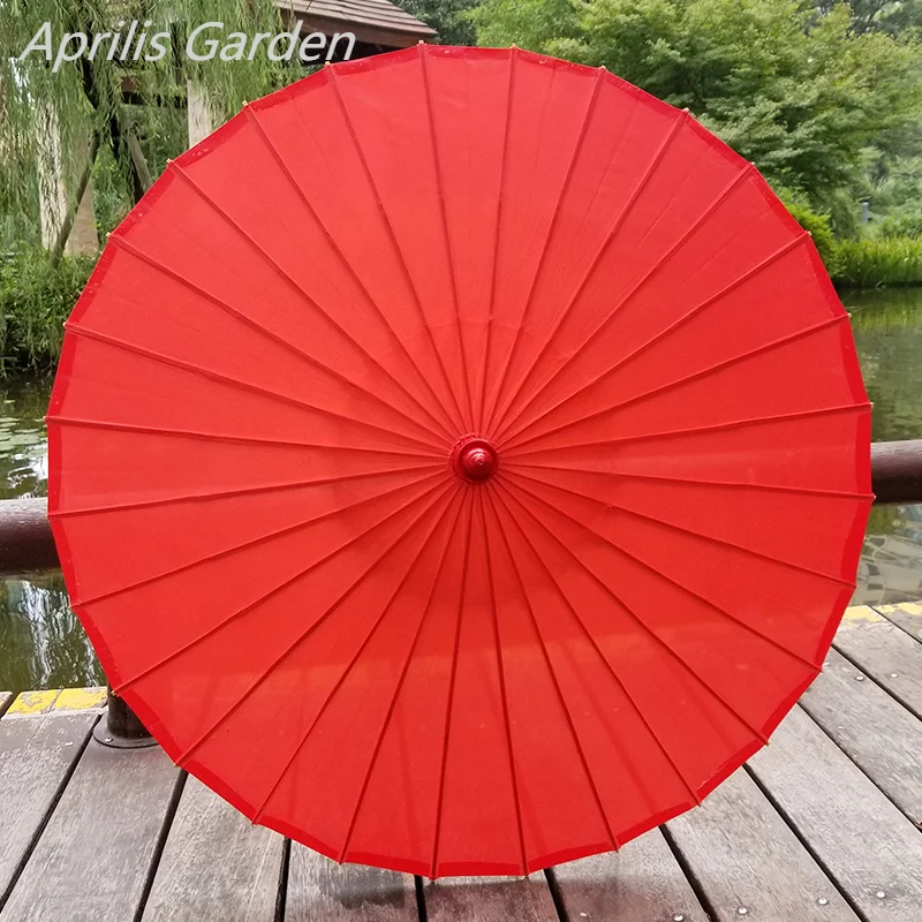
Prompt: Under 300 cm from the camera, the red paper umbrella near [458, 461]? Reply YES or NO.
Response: YES

